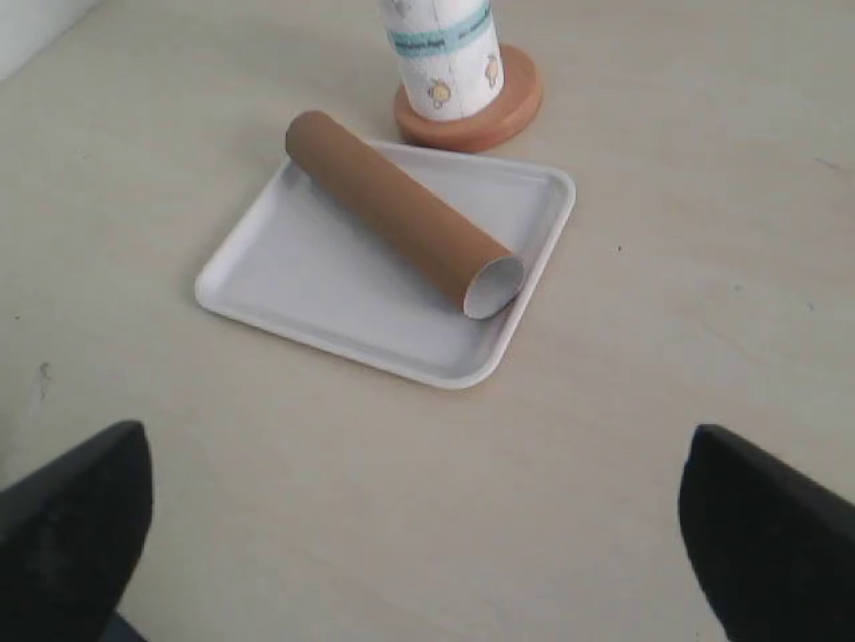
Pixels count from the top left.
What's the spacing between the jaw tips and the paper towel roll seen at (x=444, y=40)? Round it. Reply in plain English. Around 43 cm, I'd say.
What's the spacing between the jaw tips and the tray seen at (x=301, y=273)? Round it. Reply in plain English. Around 41 cm, I'd say.
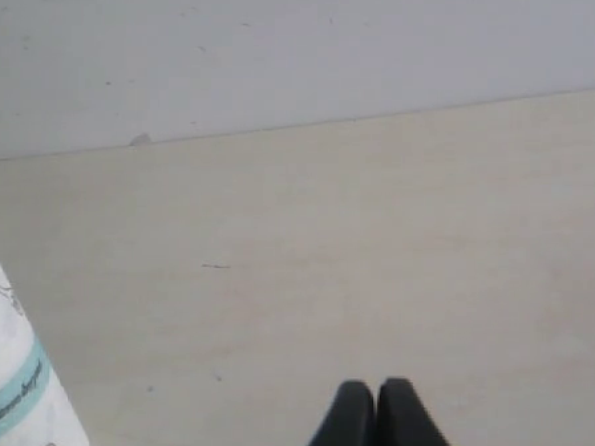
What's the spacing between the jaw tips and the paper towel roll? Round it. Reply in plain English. Around 24 cm, I'd say.
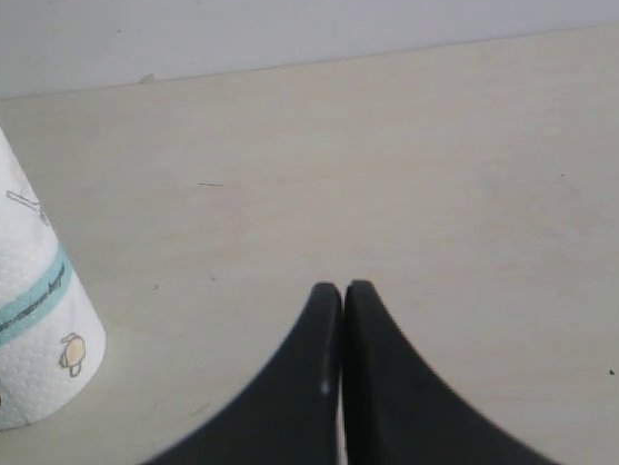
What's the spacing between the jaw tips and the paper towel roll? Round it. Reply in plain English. Around 24 cm, I'd say.
